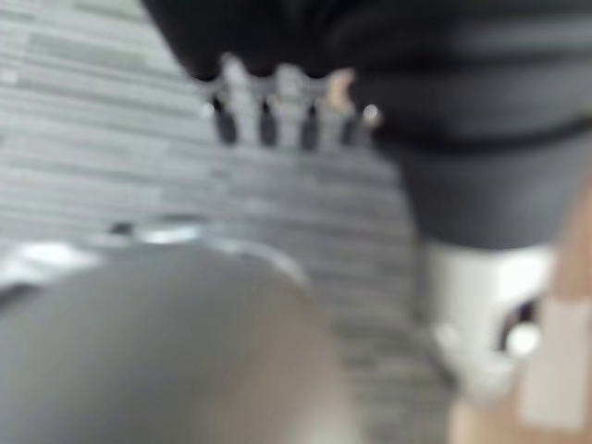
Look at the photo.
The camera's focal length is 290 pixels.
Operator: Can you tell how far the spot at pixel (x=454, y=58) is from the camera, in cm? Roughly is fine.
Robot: 6 cm
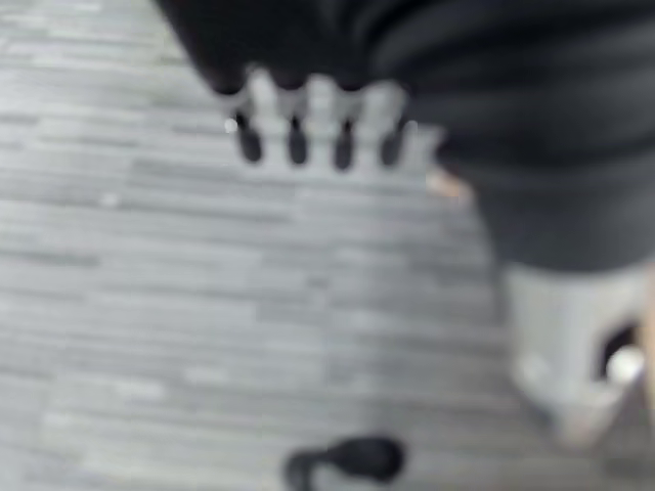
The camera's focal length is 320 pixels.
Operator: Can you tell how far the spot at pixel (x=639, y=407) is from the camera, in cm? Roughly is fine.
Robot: 59 cm
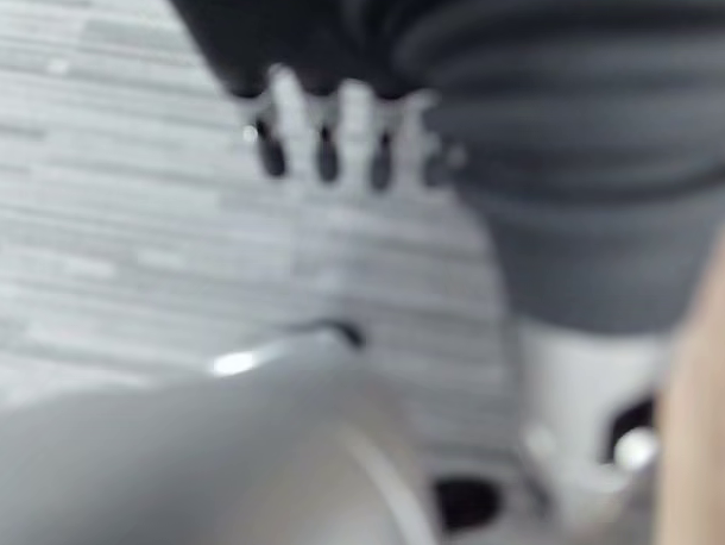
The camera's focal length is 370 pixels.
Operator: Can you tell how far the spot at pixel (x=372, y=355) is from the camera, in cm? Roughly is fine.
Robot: 57 cm
